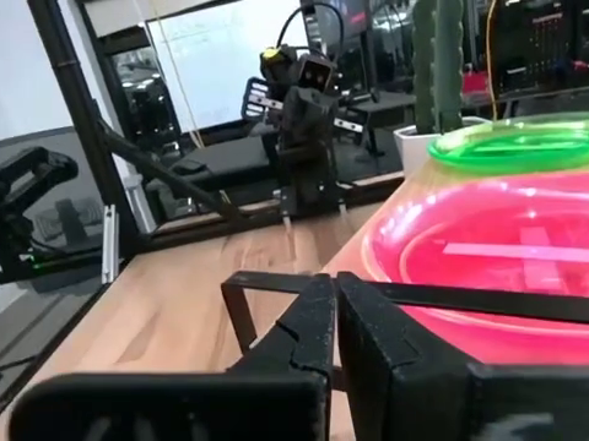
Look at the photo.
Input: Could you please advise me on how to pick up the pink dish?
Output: Grip it gently by the rim and keep it level as you lift.
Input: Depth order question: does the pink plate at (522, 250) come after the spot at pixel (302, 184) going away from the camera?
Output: Nope
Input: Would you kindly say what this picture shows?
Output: It shows a robot gripper's view of a wooden table with colourful translucent dishes, with robotic equipment and a cactus in the background.
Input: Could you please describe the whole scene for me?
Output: A black gripper reaches over a light wooden tabletop that holds a bright pink dish and a green one. Behind them are a cactus in a white pot and a black robotic arm with cables. The background looks like a workshop or lab, with a large white panel and dark equipment.
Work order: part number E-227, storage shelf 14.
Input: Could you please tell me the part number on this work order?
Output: The part number is E-227.
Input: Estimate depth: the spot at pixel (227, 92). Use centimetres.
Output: 324.5 centimetres
